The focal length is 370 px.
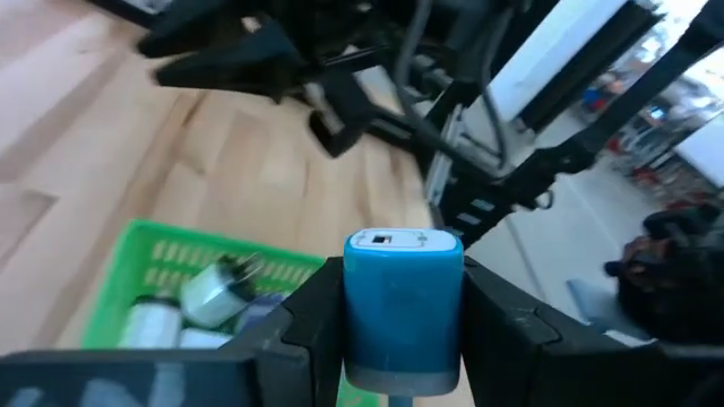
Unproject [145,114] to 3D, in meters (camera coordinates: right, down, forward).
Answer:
(-0.210, -0.088, 0.346)

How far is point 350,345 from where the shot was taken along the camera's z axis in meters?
0.085

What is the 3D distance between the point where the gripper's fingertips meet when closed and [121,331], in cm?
17.3

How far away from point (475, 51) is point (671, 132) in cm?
627.9

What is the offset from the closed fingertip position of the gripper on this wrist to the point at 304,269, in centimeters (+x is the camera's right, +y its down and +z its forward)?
(-5.3, 2.5, 15.2)

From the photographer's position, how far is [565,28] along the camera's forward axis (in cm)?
367.1

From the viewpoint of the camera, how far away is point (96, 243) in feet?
0.806

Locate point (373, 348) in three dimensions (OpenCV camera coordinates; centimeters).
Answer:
(0.2, 3.2, 8.3)

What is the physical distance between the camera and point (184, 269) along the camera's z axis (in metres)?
0.235

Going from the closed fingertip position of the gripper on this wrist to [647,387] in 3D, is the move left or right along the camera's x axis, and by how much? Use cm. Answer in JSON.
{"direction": "right", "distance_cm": 2.1}

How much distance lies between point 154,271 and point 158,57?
13.0 centimetres

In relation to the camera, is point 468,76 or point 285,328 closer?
point 285,328

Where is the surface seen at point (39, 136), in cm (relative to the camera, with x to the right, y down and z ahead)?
(-24.7, -5.4, 27.4)

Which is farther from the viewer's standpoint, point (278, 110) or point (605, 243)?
point (605, 243)

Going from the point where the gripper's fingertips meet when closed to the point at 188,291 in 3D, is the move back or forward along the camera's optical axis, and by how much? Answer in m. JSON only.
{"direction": "forward", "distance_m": 0.112}

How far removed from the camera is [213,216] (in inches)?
12.23

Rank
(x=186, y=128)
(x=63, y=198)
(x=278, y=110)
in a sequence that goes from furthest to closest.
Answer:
(x=278, y=110), (x=186, y=128), (x=63, y=198)

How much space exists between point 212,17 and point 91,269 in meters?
0.177

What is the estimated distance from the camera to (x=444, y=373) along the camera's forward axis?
0.273 feet

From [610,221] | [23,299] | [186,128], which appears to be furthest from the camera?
[610,221]

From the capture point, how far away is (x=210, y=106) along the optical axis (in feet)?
1.330

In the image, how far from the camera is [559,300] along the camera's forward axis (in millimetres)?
2196

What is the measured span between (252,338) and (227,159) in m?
0.335

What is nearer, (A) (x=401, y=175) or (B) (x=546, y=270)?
(A) (x=401, y=175)

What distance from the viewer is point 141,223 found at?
0.209m

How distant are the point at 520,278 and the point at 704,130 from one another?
4532 mm

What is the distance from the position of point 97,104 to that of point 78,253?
16.0cm
